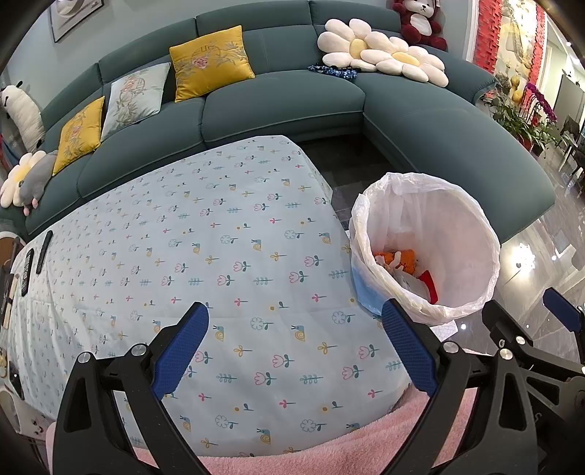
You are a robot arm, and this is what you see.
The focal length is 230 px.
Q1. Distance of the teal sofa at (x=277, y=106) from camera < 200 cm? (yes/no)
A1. Yes

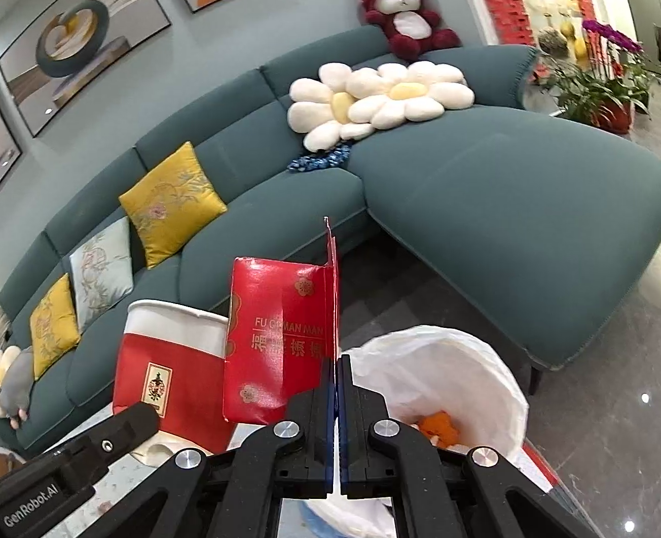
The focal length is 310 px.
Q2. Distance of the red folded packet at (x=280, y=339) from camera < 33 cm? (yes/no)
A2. Yes

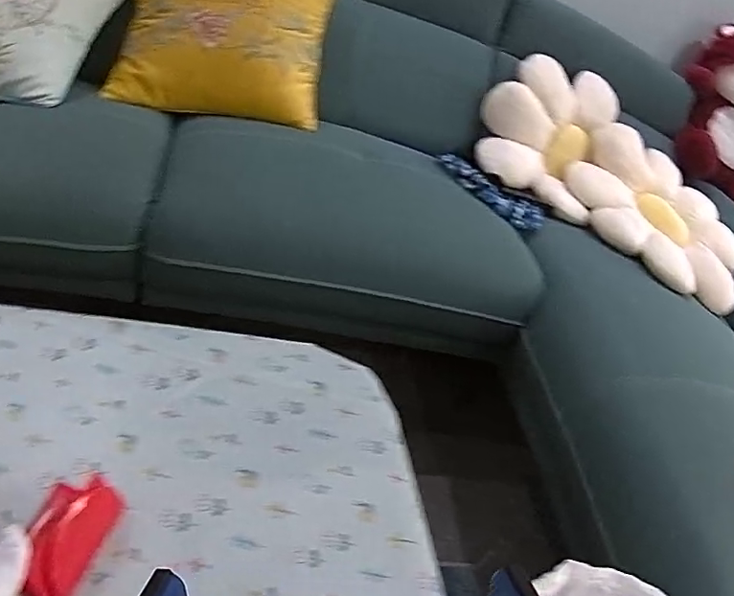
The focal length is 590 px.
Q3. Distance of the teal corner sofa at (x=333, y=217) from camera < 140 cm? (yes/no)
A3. Yes

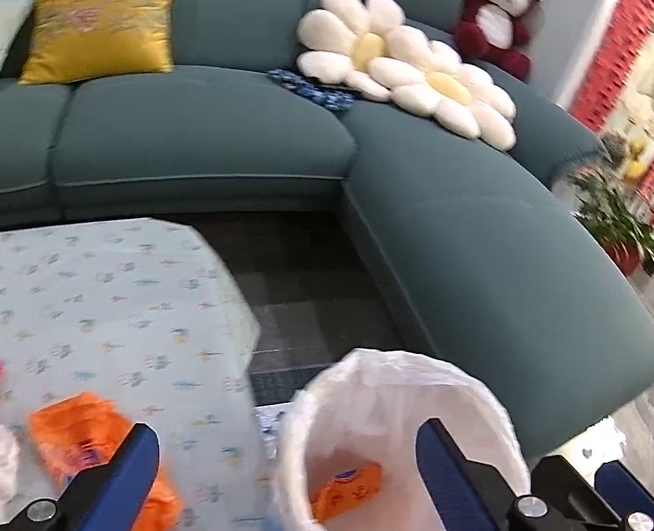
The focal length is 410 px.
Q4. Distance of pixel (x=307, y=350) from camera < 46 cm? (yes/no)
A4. No

